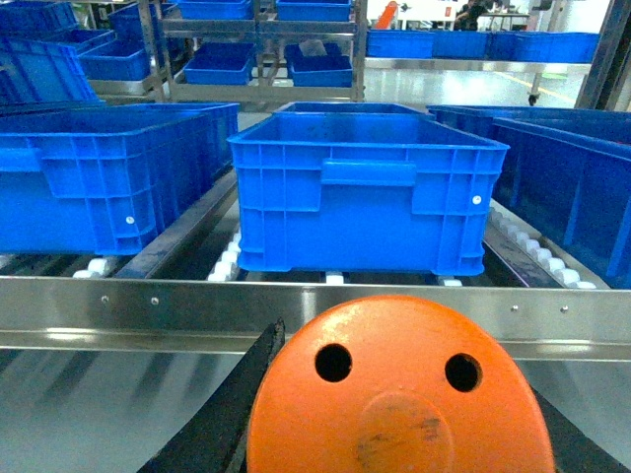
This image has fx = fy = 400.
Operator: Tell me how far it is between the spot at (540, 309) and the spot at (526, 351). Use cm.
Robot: 5.2 cm
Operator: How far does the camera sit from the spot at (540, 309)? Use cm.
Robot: 43.6 cm
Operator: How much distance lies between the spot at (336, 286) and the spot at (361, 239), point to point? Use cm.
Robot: 7.9 cm
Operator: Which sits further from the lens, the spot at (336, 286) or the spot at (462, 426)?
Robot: The spot at (336, 286)
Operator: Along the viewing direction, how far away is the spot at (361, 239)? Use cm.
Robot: 48.6 cm
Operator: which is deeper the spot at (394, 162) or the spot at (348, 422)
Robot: The spot at (394, 162)
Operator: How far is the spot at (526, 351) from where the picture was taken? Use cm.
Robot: 45.0 cm
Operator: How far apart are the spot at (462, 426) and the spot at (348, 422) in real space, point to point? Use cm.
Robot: 1.8 cm
